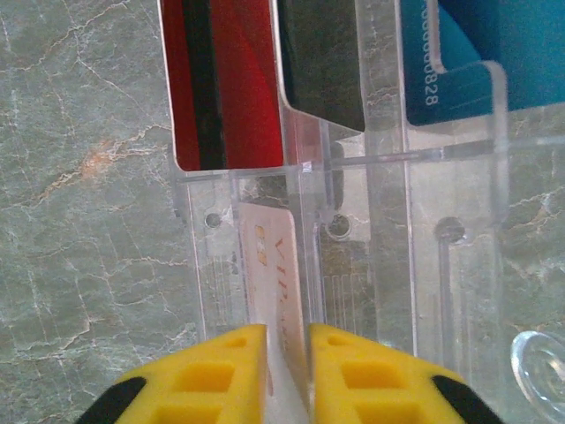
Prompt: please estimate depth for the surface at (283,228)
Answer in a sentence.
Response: The surface at (283,228) lies at roughly 9.2 centimeters from the camera.

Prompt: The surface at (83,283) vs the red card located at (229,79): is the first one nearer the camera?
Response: no

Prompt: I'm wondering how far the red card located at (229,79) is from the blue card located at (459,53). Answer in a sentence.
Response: In the real scene, the blue card located at (459,53) and the red card located at (229,79) are separated by 5.1 centimeters, point to point.

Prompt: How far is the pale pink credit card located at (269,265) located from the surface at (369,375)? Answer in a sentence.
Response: As the crow flies, the pale pink credit card located at (269,265) to the surface at (369,375) is 4.1 centimeters.

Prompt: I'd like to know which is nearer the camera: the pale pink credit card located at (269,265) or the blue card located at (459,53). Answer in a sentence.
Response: In the depth comparison of the pale pink credit card located at (269,265) and the blue card located at (459,53), the closer one is the blue card.

